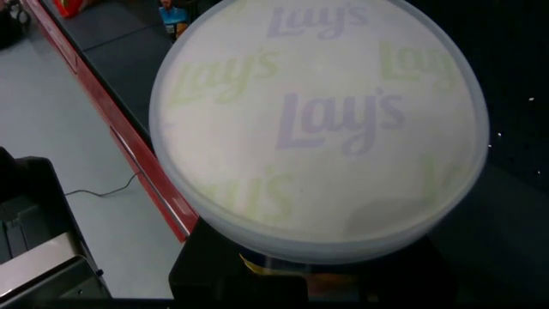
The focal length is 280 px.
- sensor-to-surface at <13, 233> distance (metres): 0.459
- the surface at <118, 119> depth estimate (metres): 0.408
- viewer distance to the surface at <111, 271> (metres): 1.197
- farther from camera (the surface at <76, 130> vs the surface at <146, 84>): surface at <76, 130>
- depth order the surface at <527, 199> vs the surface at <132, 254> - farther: surface at <132, 254>
